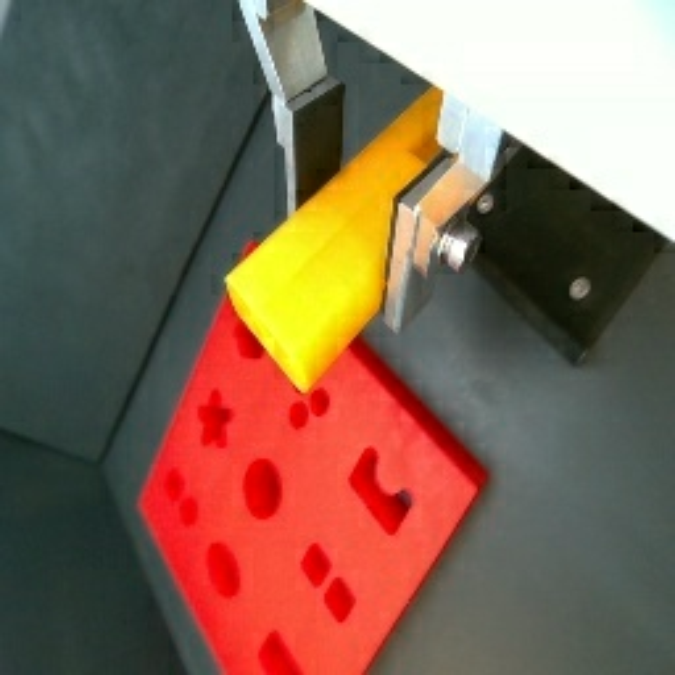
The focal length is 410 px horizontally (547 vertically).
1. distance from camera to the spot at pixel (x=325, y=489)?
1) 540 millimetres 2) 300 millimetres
2) 300 millimetres
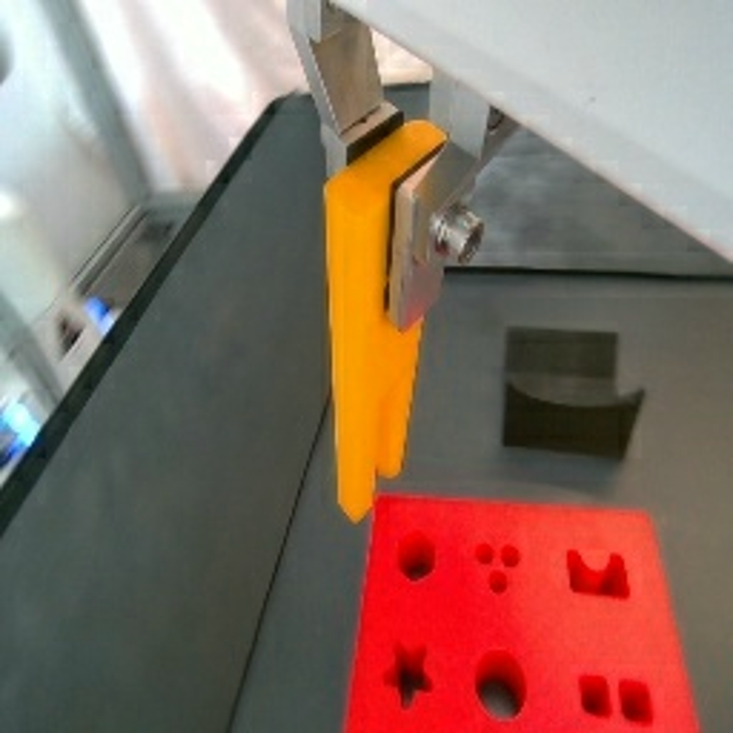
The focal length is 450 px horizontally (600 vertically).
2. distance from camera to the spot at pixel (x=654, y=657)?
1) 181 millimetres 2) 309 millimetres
2) 309 millimetres
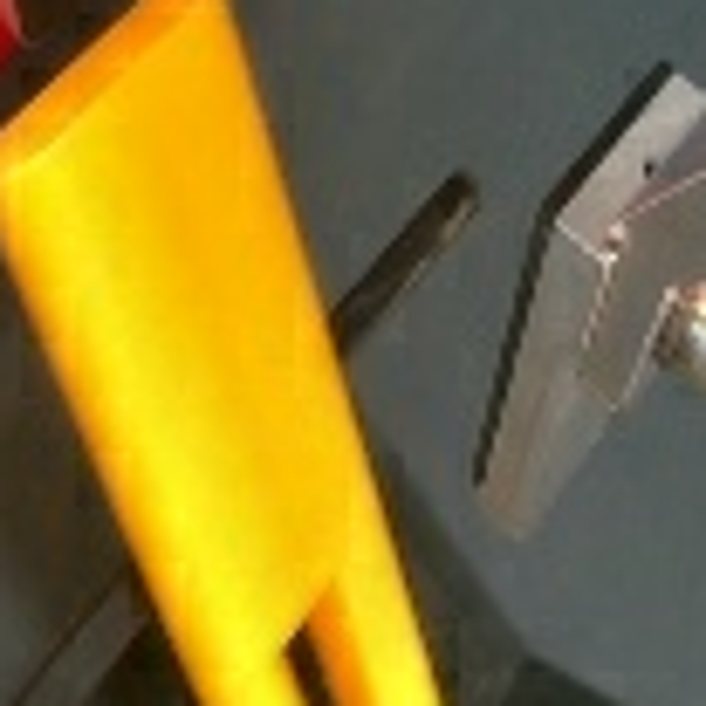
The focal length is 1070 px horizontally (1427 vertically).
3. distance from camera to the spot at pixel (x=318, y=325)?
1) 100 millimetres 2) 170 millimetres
2) 170 millimetres
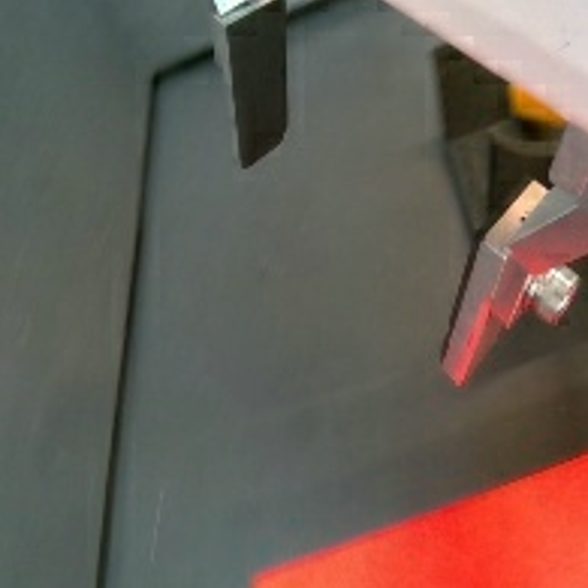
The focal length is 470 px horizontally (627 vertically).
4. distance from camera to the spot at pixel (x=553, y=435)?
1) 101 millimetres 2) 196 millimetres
2) 196 millimetres
